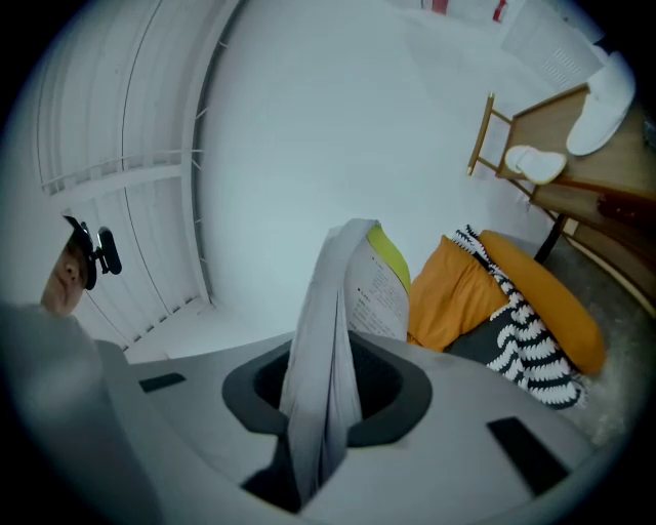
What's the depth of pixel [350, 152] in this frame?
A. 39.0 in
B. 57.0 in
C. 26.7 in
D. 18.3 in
C.
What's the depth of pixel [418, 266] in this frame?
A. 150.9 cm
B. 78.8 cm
B.
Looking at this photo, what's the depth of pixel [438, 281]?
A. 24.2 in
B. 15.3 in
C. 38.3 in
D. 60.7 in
A.
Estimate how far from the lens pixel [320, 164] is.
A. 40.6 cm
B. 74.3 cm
B.
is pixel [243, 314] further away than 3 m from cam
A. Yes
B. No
B.
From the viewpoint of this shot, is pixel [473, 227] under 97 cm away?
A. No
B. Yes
B.
